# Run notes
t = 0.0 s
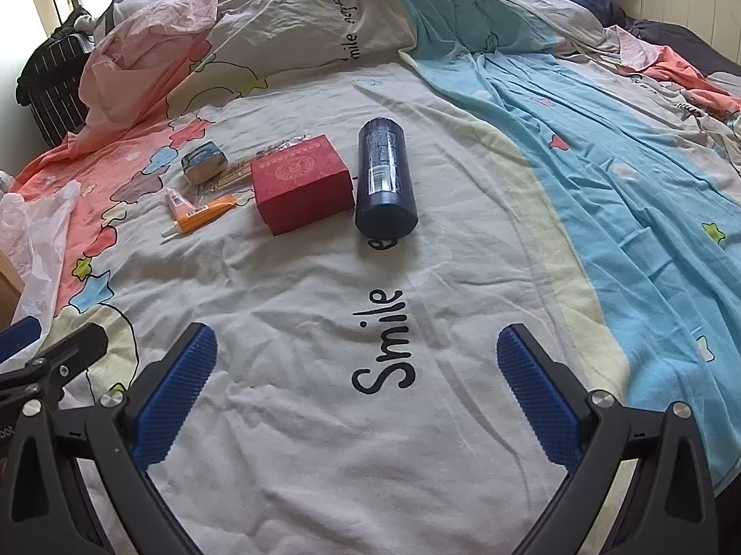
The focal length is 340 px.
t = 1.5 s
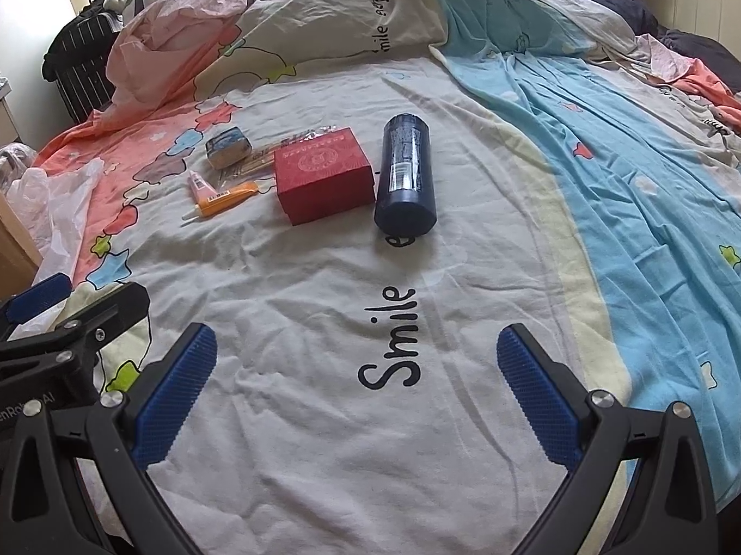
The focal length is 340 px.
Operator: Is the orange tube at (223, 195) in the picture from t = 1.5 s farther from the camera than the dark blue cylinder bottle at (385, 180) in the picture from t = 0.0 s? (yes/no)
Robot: yes
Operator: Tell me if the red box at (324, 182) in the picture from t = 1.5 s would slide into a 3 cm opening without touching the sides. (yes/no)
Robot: no
